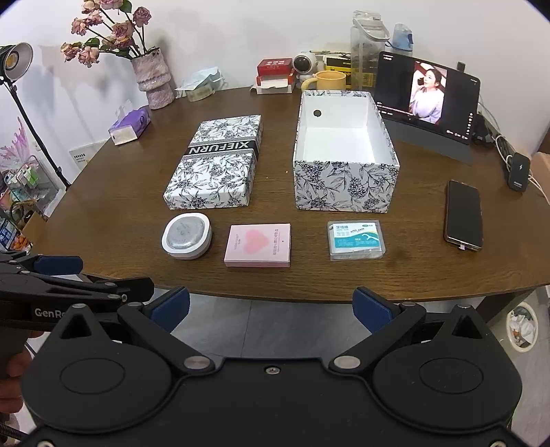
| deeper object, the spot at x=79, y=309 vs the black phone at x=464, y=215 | the black phone at x=464, y=215 |
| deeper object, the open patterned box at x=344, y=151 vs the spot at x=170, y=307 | the open patterned box at x=344, y=151 |
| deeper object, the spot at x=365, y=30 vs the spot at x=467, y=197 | the spot at x=365, y=30 |
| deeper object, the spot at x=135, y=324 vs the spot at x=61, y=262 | the spot at x=61, y=262 |
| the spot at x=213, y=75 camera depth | 790 mm |
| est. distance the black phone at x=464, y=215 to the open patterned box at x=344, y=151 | 276 mm |
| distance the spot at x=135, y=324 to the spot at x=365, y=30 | 742 mm |
